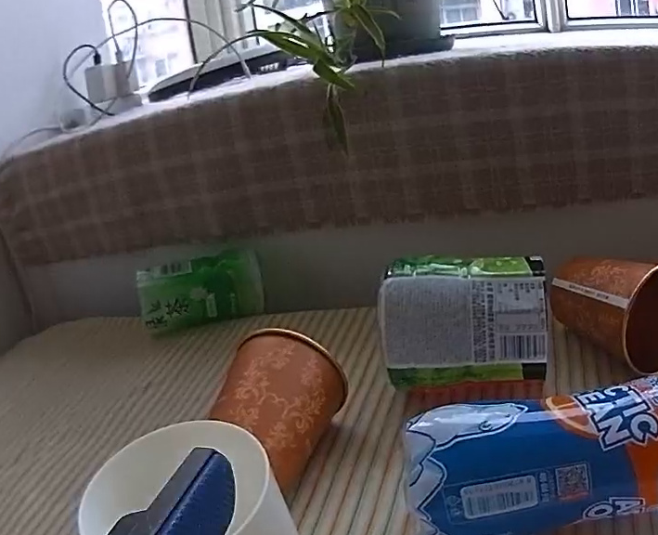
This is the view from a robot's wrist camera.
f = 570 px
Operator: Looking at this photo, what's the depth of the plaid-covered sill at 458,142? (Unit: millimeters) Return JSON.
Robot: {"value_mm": 450}
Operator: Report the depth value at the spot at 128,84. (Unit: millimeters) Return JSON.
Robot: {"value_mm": 768}
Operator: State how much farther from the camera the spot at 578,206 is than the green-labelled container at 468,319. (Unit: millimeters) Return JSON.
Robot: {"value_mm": 135}
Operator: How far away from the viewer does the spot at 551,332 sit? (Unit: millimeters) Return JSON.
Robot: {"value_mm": 384}
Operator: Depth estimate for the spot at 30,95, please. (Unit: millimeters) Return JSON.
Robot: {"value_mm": 671}
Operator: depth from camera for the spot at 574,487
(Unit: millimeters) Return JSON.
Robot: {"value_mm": 201}
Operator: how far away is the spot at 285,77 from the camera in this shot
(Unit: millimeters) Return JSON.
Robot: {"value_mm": 509}
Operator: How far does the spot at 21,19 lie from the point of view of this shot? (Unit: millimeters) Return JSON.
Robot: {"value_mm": 642}
